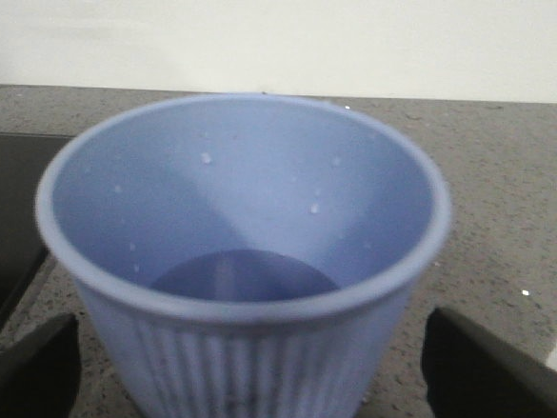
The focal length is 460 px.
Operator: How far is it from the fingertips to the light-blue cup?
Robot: 55 mm.
